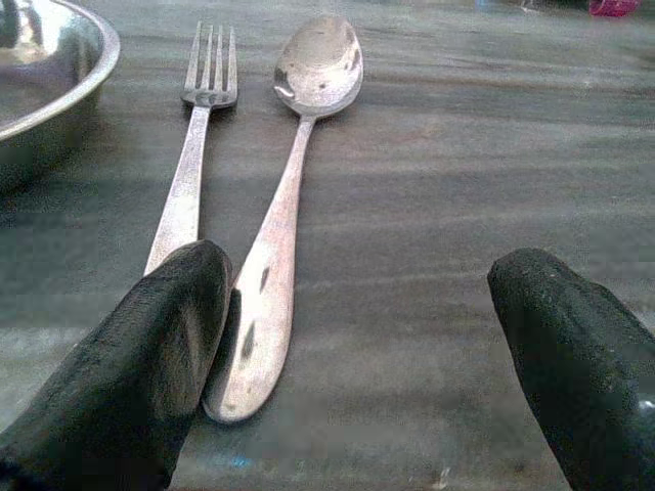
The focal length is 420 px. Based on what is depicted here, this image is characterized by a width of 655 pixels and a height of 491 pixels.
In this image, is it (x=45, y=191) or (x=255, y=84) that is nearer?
(x=45, y=191)

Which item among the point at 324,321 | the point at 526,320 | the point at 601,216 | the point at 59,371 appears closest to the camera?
the point at 59,371

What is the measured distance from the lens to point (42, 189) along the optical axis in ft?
0.41

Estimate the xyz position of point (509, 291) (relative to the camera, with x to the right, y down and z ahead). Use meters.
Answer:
(0.040, 0.011, 0.089)

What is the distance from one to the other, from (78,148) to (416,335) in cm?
12.4

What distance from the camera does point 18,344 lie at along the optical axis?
90 millimetres

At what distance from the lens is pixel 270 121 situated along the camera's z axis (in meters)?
0.17

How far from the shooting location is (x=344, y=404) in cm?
9.0

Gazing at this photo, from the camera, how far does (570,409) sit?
0.07 meters

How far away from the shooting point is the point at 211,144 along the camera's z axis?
0.492 ft

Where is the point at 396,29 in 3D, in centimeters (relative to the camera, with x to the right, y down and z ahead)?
(4.5, -13.2, 26.0)

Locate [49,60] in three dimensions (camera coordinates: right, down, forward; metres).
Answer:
(-0.108, -0.070, 0.163)

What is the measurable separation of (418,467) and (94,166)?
0.13 meters

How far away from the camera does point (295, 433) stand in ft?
0.28

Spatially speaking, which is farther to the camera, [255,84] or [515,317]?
[255,84]

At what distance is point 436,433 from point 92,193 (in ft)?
0.38

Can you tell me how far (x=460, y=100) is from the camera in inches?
7.70

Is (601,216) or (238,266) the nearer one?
(238,266)

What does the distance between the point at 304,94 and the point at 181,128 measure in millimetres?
52

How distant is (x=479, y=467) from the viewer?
84mm

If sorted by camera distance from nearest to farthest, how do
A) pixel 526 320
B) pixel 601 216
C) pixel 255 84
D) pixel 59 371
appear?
pixel 59 371
pixel 526 320
pixel 601 216
pixel 255 84

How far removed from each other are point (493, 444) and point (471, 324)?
2.9cm

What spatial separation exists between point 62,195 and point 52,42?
0.258 feet
